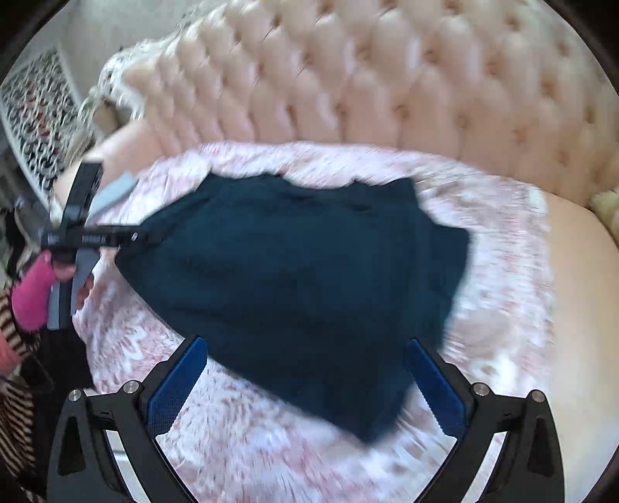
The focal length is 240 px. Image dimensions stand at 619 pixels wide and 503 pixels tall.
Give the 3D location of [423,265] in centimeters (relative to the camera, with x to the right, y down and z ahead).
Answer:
(10.1, 1.2, 19.6)

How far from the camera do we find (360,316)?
0.564ft

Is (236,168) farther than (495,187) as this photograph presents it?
Yes

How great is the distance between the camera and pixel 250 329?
0.180m

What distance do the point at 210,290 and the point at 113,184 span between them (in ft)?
2.134

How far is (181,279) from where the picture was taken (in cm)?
22.8

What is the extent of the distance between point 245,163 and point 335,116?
24.1cm

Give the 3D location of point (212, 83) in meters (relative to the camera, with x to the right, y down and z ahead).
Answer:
(-0.286, -0.514, 0.549)

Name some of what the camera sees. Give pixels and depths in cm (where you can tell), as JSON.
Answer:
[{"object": "garment", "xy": [302, 271], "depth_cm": 20.5}, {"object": "pink sleeve", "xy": [31, 298]}, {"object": "patterned panel", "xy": [35, 116]}]

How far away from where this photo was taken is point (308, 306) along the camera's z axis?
0.185 metres

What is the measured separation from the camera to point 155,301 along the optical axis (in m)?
0.220

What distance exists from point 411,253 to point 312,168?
0.821 feet

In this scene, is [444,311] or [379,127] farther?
[379,127]

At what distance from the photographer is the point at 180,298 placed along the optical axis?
21.3cm

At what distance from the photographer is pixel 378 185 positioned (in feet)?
0.983

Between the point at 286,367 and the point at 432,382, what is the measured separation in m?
0.108

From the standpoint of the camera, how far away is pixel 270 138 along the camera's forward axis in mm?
620

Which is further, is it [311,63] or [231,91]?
[231,91]
